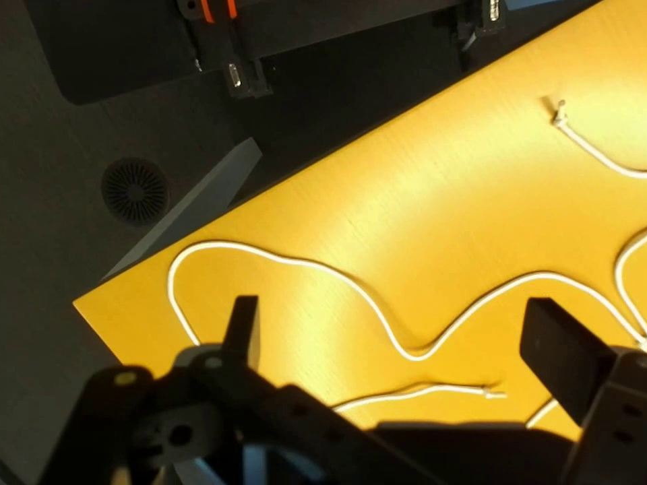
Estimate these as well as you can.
**Say the depth of the point at (255, 339). Give it in cm. A rough figure will do. Don't use digits.**
fourteen centimetres

**distance camera the point at (404, 153)
Give it in cm. A rough figure will do. Don't use digits.**
fifty centimetres

**Along the viewing direction, how far away is the point at (217, 413) (cm)? A rough figure will do. Don't use digits.**
ten centimetres

**Need depth of the point at (313, 370) from the camera. Give it in cm. A rough figure will do. Don't use digits.**
sixty centimetres

**Guess how far the point at (614, 433) is from the lens. Give it in cm. A rough figure will do. Don't use digits.**
nine centimetres

**At what distance from the camera does the point at (59, 219) appear (cm)? A rough figure will do. Don't use digits.**
one hundred sixty-five centimetres

